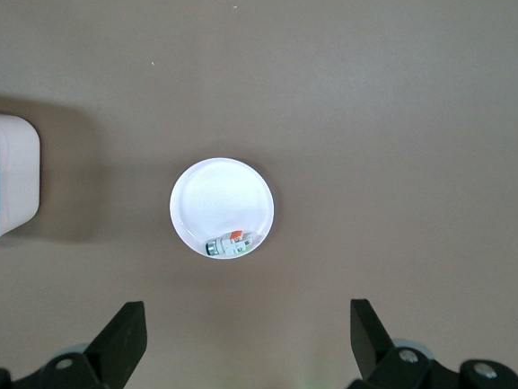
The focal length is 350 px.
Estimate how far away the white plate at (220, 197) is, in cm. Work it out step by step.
Real size ≈ 18.3 cm
Opposite edges: (170, 208), (273, 208)
Size in pixels = 273 − 170 = 103 px
Distance from the camera = focal length × real size ÷ size in pixels = 350 × 18.3 ÷ 103 = 62.2 cm
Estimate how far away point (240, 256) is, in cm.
62.0
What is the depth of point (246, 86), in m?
0.59
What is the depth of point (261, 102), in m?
0.59
